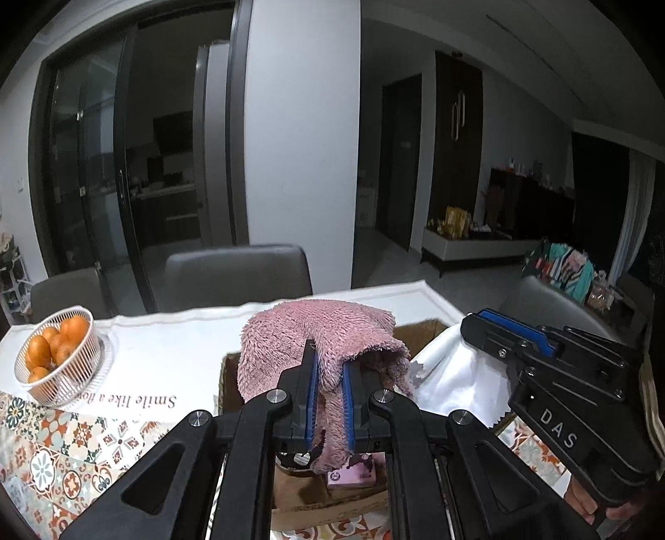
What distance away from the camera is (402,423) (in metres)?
0.064

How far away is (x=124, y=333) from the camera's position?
42.2 cm

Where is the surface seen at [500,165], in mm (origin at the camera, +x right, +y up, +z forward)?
(1971, 1357, 2236)

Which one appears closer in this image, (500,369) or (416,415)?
(416,415)

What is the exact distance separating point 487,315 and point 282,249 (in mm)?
507

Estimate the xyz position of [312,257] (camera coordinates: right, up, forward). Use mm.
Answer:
(-96, 140, 1435)

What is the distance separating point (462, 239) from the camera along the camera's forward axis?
6.953 feet

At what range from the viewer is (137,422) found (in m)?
0.255

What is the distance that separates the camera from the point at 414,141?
92.74 inches

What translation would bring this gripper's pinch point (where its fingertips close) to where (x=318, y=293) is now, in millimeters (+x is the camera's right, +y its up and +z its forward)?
(-68, -29, 1416)

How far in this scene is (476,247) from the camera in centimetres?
217.3

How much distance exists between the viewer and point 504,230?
97.13 inches

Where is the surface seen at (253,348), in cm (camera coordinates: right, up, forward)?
(-3.6, -3.1, 11.5)

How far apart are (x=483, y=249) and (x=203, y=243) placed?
8.067 feet

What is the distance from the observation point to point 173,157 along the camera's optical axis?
2.599 metres

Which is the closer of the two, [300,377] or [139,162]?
[300,377]

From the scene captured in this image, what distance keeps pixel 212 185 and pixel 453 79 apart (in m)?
2.400

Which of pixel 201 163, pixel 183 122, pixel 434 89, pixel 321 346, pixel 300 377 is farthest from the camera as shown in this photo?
pixel 183 122

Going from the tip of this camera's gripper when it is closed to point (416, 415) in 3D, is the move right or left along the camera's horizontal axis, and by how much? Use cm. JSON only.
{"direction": "right", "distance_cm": 2.7}

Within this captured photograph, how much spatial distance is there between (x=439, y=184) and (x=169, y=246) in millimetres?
3236

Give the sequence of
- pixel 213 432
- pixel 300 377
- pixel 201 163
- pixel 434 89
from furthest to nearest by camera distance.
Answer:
pixel 434 89 > pixel 201 163 > pixel 300 377 > pixel 213 432

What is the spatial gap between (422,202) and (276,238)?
174.6 centimetres

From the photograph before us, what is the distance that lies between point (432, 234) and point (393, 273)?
534 mm

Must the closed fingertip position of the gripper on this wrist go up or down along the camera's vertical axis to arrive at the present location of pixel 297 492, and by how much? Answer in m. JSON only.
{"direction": "down", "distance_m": 0.193}

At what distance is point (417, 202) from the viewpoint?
2.509m

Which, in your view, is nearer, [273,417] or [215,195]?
[273,417]

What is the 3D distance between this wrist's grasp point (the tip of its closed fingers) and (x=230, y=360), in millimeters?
124
